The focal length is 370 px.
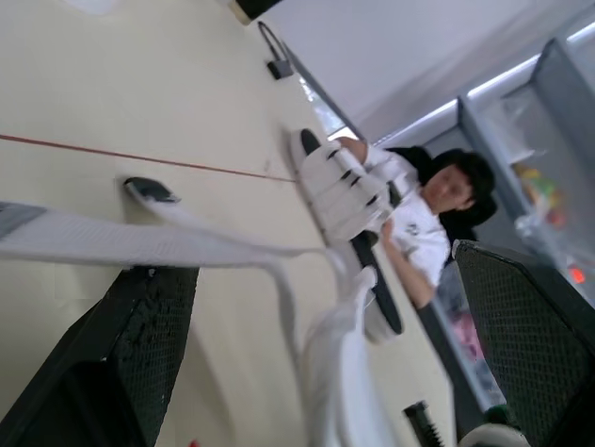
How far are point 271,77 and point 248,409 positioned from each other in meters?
0.454

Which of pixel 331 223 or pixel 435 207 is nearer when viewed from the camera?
pixel 331 223

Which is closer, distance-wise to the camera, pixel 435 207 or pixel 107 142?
pixel 107 142

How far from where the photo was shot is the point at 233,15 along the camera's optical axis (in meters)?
0.479

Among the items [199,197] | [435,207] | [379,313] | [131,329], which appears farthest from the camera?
[435,207]

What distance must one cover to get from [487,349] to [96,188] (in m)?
0.152

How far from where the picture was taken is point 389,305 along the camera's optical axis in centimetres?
39.9

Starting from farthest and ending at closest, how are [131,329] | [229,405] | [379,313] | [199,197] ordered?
[379,313]
[199,197]
[229,405]
[131,329]

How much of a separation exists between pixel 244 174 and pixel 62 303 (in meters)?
0.190

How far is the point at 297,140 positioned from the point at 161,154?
23.7 centimetres

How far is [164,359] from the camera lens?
0.073 metres

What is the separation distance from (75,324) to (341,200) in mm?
343

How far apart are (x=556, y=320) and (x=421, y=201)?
129.7 cm

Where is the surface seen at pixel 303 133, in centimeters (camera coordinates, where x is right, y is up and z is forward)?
(0.7, 10.5, 43.4)

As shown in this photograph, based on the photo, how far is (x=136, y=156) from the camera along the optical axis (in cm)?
18.6

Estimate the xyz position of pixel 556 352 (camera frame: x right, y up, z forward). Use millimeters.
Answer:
(44, -22, 63)

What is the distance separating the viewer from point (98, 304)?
0.063 meters

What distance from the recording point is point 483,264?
87 mm

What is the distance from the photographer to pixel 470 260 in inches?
3.72

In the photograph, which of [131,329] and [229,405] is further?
[229,405]

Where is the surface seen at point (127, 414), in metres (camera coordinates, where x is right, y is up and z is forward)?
(-0.028, -0.032, 0.061)

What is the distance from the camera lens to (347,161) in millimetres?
395

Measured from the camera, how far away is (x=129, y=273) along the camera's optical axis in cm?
6.9
